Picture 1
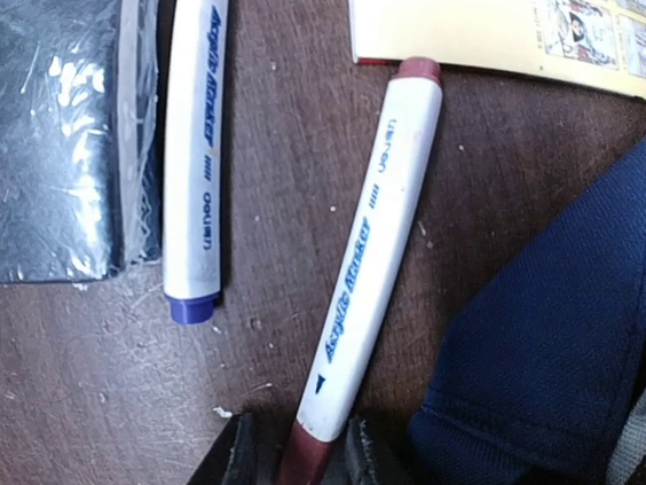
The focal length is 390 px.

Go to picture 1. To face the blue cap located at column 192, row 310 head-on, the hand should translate 0.9 inches left and 1.4 inches up.
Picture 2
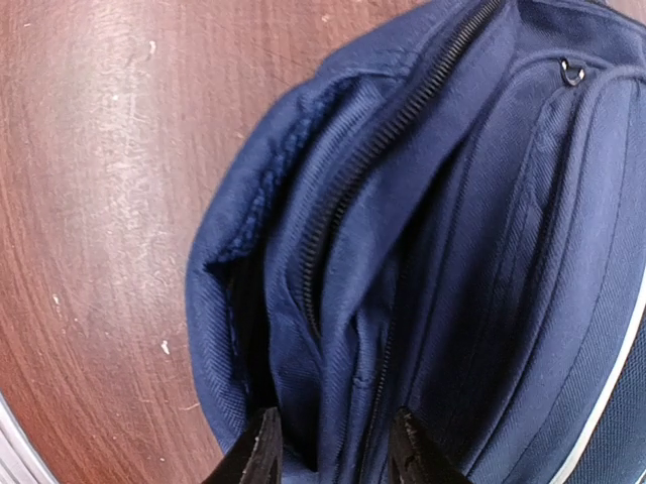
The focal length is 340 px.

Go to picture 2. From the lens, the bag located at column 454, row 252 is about 3.7 inches away.
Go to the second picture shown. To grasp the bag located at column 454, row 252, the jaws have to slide right.
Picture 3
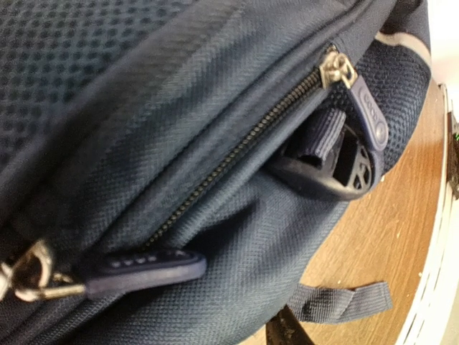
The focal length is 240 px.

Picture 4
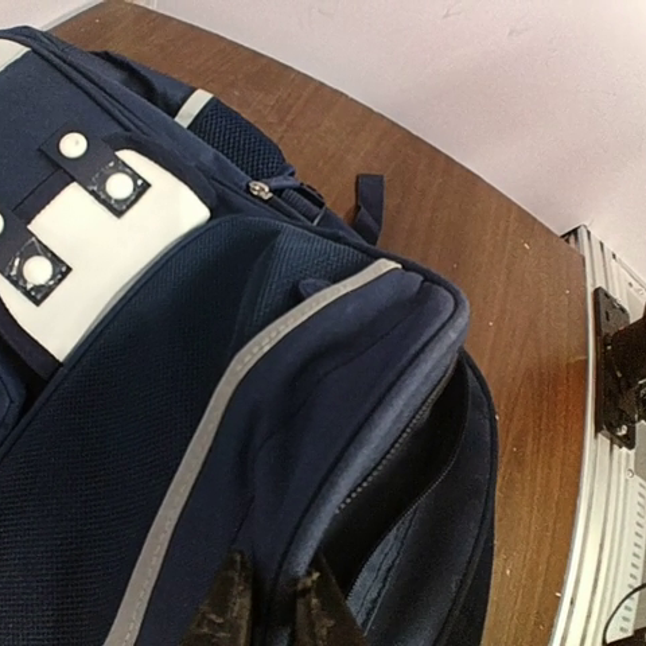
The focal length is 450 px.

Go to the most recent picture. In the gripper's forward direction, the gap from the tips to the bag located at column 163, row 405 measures 3.4 inches.
